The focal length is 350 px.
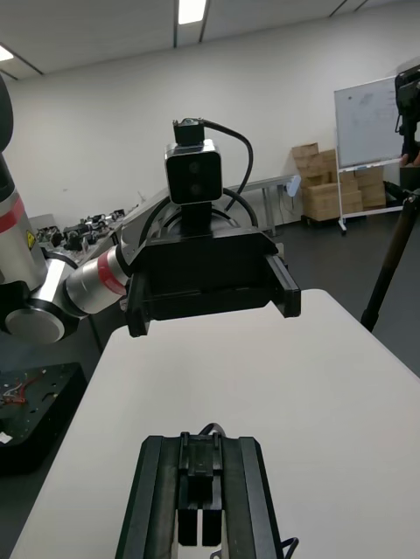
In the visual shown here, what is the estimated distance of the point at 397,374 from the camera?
0.679 metres

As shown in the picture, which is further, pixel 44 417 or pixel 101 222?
pixel 101 222

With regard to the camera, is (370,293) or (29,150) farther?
(29,150)

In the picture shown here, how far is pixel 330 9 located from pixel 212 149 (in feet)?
16.297

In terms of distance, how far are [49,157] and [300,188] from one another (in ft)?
10.951

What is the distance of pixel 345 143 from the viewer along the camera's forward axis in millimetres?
3850

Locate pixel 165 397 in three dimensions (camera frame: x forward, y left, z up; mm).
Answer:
(753, 86, -258)

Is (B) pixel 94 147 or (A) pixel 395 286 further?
(B) pixel 94 147

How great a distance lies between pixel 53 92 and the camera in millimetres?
4207

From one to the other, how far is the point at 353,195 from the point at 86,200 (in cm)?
346.7

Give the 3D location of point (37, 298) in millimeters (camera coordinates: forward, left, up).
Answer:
(441, 216, -23)

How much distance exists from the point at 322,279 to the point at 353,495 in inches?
105.11

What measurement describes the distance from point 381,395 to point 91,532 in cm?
53.2

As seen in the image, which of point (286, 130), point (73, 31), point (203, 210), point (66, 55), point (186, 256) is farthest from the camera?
point (286, 130)

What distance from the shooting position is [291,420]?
2.034ft

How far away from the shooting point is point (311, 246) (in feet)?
12.925

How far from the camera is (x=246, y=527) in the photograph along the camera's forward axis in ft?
0.251

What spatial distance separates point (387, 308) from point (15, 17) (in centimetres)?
393.4

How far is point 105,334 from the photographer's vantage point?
113.03 inches

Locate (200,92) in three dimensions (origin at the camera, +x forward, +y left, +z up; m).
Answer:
(4.220, 0.054, 2.333)

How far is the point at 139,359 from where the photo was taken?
941 millimetres

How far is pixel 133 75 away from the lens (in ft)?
13.738

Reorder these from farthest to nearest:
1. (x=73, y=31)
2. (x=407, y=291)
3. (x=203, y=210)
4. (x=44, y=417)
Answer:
(x=73, y=31)
(x=407, y=291)
(x=44, y=417)
(x=203, y=210)
